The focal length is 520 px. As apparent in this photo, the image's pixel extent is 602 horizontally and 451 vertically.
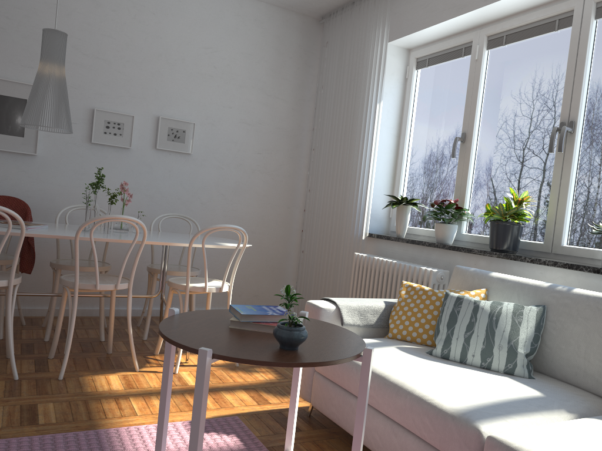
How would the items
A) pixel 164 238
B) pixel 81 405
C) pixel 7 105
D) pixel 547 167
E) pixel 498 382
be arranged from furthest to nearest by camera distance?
pixel 7 105 → pixel 164 238 → pixel 547 167 → pixel 81 405 → pixel 498 382

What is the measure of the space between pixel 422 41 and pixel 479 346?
8.70ft

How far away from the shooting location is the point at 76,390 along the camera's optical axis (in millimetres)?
2699

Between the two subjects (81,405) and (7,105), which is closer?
(81,405)

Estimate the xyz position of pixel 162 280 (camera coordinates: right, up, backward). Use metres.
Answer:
(-0.96, -0.32, -3.60)

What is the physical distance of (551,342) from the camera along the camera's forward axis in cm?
223

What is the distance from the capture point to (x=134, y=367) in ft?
10.3

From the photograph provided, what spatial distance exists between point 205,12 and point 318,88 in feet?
3.93

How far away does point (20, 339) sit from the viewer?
3.45 metres

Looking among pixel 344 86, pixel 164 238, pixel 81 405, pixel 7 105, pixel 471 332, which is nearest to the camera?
pixel 471 332

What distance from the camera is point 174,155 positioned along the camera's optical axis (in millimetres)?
4510

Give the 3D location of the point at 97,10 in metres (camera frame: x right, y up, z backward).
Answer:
(-1.61, 1.77, -4.12)

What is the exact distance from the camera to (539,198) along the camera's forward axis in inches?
122

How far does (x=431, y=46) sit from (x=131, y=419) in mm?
3307

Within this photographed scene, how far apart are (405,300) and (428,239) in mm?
1300

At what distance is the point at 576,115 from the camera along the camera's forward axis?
2.89m

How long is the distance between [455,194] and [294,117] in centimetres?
197

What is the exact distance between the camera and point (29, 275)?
4.07 m

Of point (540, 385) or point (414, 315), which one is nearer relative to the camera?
point (540, 385)

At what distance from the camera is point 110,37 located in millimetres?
4184

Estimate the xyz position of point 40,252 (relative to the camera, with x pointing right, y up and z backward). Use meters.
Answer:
(-2.04, -0.14, -4.09)

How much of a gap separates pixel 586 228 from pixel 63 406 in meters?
2.84
